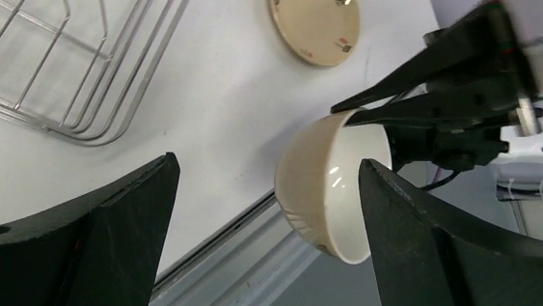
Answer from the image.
Input: Hooking the rack at 81,12 and towing it leftward across the picture would take it which way, toward the centre or away from the centre?
Output: away from the centre
Input: If the rack at 81,12 were knocked straight sideways toward the closer of the photo's left and right edges, which edge would it head for, right or left?
Output: left
